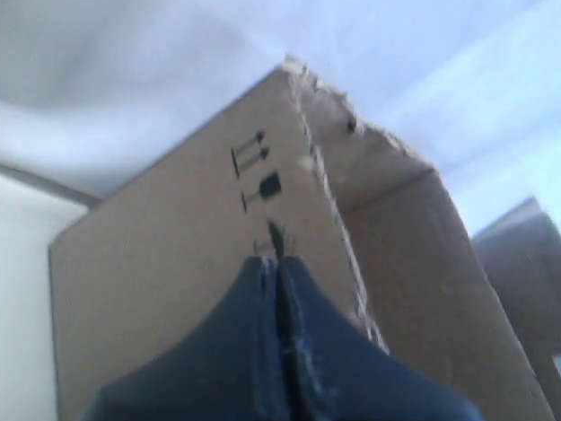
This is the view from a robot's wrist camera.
* **the spot at pixel (78, 159) depth:** 304 millimetres
* **the spot at pixel (478, 377) depth:** 307 millimetres
* **the spot at pixel (484, 184) depth:** 488 millimetres
* **the spot at pixel (134, 26) depth:** 230 millimetres
